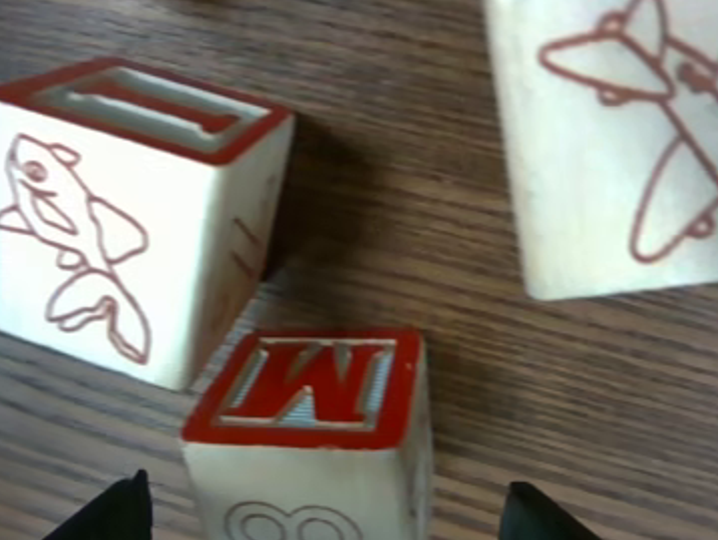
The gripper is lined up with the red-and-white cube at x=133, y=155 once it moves 0.8 in to the left and 2.1 in up.
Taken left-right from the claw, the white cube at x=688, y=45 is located 1.2 in to the right.
